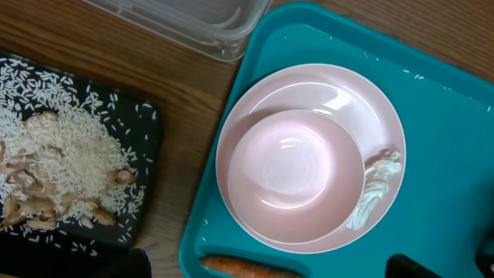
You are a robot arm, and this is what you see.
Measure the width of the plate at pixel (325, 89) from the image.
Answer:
18.5 cm
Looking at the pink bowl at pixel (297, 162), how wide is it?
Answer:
12.4 cm
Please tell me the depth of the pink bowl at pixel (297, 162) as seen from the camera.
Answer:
29.1 cm
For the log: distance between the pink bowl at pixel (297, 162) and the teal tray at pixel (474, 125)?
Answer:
19.9 cm
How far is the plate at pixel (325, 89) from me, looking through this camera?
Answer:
27.4 cm
